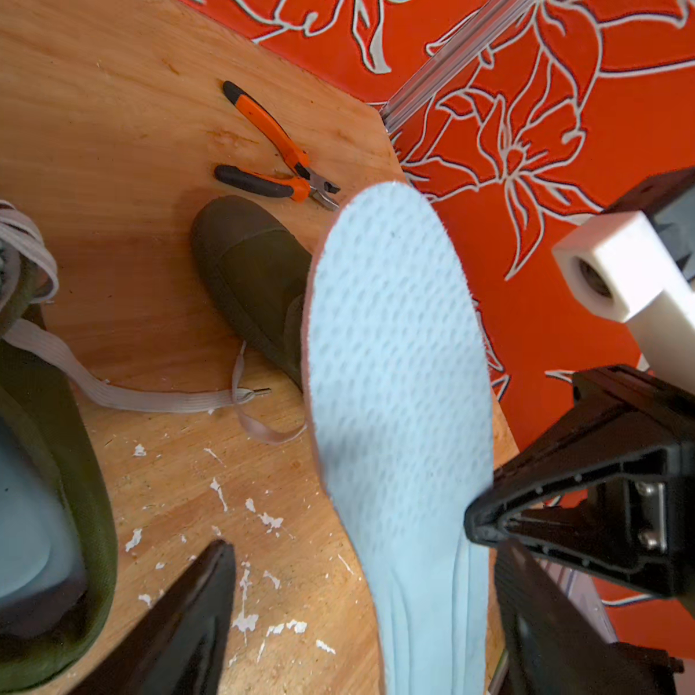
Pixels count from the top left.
you're the gripper. is the dark green shoe at column 249, row 256 less than 10 cm from your fingertips?
a. Yes b. No
b
